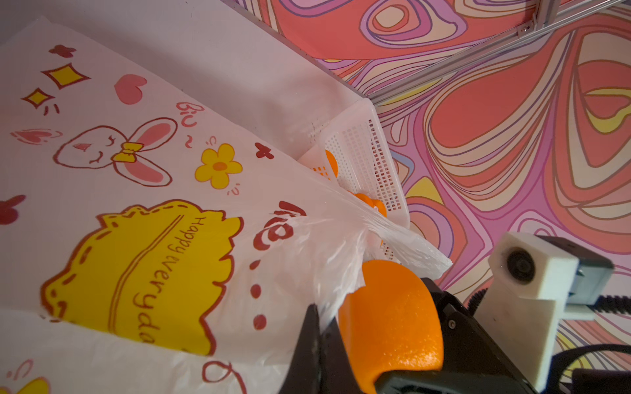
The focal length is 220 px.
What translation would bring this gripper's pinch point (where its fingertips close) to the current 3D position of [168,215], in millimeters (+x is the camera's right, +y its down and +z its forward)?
(-104, -36, 59)

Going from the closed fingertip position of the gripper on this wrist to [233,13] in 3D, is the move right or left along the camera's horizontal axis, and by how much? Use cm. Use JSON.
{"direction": "left", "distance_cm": 14.7}

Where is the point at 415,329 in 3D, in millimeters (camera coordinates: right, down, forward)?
(55, 71, 123)

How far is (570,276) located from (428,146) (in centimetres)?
63.8

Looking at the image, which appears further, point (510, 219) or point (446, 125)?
point (446, 125)

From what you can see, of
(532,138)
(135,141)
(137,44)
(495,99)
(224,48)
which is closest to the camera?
(135,141)

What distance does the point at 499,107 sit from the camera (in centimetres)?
59.1

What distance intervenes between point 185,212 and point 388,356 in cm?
15.5

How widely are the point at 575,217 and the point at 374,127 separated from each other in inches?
19.13

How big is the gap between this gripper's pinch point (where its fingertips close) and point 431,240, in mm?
691

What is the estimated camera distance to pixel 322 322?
0.081 m

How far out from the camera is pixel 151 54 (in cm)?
27.2

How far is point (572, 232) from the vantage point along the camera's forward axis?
49.6 cm

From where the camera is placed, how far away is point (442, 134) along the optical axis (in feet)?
2.219

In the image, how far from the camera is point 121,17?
0.834 feet

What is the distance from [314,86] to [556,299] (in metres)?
0.535

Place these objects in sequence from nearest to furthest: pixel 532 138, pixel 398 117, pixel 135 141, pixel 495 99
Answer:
1. pixel 135 141
2. pixel 532 138
3. pixel 495 99
4. pixel 398 117

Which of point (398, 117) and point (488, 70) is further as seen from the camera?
point (398, 117)

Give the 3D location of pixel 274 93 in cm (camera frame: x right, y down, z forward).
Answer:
(-8.4, -18.8, 43.9)

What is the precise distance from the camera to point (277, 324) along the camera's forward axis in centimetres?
11.6

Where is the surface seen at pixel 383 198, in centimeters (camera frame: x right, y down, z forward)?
(19.1, 1.3, 62.8)

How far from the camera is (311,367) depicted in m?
0.063

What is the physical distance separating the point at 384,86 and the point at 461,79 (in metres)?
0.226

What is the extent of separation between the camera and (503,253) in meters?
0.156

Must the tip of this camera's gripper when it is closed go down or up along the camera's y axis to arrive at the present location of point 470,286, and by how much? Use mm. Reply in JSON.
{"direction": "down", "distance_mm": 192}

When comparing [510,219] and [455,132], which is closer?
[510,219]

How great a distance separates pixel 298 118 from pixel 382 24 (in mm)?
290
